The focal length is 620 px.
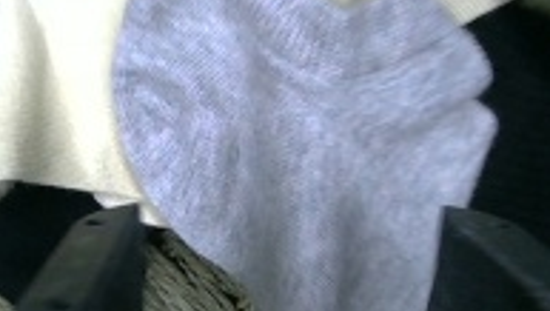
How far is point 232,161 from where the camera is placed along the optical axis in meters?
0.137

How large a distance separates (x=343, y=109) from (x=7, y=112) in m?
0.071

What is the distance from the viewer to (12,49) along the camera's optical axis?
132 millimetres

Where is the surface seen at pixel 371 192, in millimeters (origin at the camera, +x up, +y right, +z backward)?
(-8, 20, -132)

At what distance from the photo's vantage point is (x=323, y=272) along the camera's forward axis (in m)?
0.130

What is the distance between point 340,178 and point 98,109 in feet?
0.183

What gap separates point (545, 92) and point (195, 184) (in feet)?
0.283

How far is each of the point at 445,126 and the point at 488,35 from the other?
3.2 centimetres

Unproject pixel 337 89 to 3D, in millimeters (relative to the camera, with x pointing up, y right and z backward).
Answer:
(13, 12, -128)

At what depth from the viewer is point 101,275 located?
7.9 centimetres

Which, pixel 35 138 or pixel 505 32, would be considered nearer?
pixel 35 138

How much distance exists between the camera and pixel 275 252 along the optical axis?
0.132m

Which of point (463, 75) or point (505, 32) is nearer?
point (463, 75)

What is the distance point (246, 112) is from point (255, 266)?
1.33 inches

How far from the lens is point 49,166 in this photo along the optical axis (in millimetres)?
135

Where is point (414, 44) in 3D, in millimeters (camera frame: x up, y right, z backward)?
(22, 28, -128)

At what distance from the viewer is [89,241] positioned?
90 mm

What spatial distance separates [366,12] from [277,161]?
0.034 m

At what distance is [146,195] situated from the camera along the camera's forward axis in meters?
0.142

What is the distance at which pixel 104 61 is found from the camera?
0.137 meters
